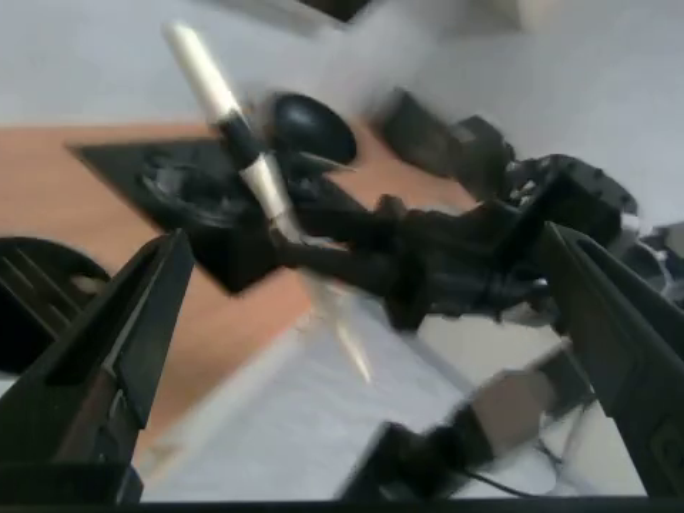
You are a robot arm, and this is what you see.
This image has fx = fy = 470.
Estimate how far from the lens the point at (140, 170) is. Spell it out. Eighty-seven centimetres
Along the viewing direction, how far away is the point at (355, 81)? Spell it out. One hundred seventy-one centimetres
The point at (79, 260) and the point at (596, 63): which of them is farther from the lens? The point at (596, 63)
How far off is the point at (403, 143) from whoever took this picture? Spell it out. One hundred eighty-four centimetres
Which is the closer of the two, the point at (252, 260) or the point at (386, 49)? The point at (252, 260)
